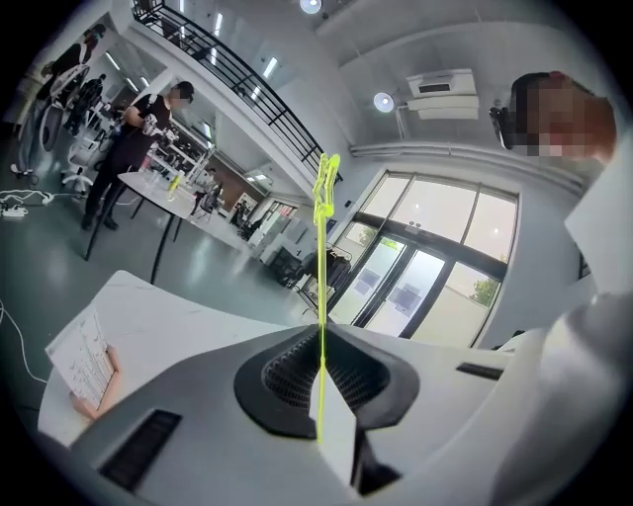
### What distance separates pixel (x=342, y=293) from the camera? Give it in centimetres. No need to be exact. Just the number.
323

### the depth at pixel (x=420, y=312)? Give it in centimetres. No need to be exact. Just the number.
214

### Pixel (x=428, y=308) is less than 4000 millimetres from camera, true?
Yes.

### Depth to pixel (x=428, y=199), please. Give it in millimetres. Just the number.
2970

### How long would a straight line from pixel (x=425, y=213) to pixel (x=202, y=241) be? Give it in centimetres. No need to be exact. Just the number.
480

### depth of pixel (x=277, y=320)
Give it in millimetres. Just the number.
2058

